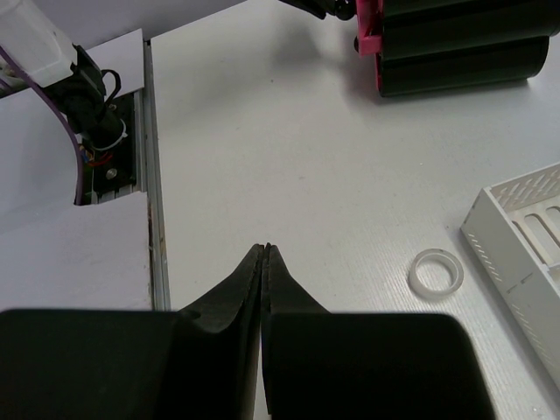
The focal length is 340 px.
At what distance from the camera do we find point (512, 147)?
413 mm

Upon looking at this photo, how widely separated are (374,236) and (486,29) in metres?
0.26

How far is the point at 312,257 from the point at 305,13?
0.47 metres

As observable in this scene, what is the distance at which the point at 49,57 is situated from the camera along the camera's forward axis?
0.42 metres

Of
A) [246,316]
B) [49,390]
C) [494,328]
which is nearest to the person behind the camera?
[49,390]

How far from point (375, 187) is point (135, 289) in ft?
1.10

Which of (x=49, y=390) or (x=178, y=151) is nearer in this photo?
(x=49, y=390)

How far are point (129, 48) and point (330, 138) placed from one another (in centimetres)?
49.7

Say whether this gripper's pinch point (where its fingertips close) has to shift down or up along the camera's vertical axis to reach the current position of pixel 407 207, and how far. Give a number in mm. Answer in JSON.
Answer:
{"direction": "up", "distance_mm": 25}

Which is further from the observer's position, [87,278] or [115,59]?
[115,59]

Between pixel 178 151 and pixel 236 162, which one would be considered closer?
pixel 236 162

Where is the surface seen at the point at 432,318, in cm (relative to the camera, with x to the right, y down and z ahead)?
(1.5, 1.0, 3.4)

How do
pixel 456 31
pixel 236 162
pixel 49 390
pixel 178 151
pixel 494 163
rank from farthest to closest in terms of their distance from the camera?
pixel 178 151 > pixel 236 162 > pixel 494 163 > pixel 456 31 > pixel 49 390

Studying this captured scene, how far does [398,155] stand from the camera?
0.45 meters

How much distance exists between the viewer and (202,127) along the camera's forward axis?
1.817 ft

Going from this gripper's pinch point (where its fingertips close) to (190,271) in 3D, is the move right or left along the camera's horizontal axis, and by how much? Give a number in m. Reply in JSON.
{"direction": "left", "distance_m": 0.109}

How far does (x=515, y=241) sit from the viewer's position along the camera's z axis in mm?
287

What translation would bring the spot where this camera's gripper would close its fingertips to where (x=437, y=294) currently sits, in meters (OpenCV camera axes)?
(0.166, 0.064, 0.198)

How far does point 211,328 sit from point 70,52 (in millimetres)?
535

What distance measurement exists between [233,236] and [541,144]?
393 millimetres

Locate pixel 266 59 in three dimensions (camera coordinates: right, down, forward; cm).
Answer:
(-2.4, -27.2, 59.4)

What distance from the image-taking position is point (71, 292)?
462 mm

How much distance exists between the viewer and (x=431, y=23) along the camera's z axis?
38.0cm

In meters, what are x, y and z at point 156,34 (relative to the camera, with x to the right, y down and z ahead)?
(-0.272, -0.395, 0.743)

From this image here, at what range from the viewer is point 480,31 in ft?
1.25

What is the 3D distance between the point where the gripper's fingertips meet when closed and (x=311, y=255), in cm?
26.8

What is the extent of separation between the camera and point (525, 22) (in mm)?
369
